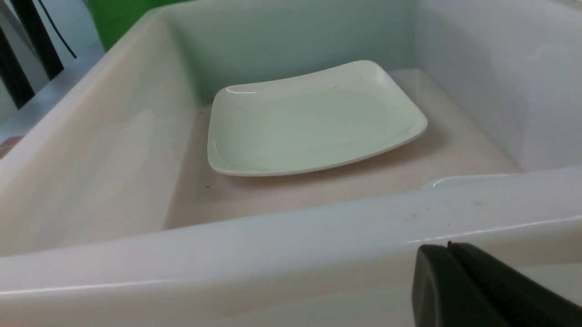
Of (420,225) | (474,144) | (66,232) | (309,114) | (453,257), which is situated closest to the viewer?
(453,257)

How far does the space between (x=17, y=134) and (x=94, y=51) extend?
0.407m

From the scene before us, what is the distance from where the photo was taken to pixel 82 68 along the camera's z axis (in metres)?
0.854

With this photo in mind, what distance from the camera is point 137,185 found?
1.173 ft

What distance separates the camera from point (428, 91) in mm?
530

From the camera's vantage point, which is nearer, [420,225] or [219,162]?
[420,225]

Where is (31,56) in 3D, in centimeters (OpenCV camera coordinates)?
(-54.4, -23.5, 85.7)

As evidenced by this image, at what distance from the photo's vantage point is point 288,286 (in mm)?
150

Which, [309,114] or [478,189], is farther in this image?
[309,114]

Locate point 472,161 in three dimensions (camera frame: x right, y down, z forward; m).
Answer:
(0.172, -0.007, 0.396)

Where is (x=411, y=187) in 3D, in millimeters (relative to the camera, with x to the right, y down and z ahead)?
(110, 17, 381)

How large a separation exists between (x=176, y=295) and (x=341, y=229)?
6.5 cm

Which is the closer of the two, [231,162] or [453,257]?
[453,257]

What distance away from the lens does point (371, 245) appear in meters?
0.145

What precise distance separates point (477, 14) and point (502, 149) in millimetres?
144

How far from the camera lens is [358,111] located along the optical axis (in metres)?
0.507

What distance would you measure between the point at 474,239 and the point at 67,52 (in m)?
1.063

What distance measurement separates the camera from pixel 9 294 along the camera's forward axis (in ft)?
0.504

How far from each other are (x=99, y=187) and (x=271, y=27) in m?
0.361

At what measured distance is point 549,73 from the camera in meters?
0.325

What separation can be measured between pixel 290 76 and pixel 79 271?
1.610 ft

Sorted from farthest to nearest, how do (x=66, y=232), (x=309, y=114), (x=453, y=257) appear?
(x=309, y=114)
(x=66, y=232)
(x=453, y=257)

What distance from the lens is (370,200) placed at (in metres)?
0.165
